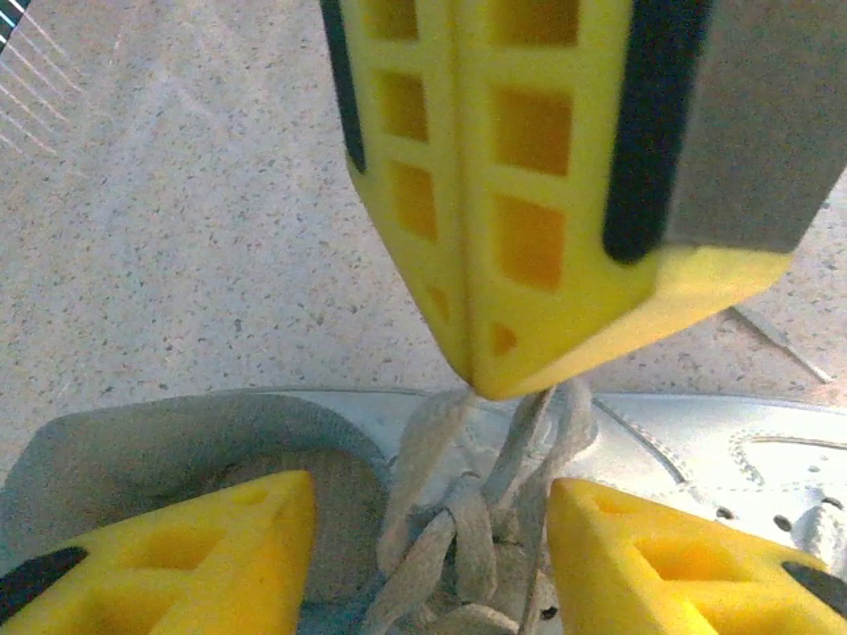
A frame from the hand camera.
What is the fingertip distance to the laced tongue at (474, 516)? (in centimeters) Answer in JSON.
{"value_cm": 0.9}
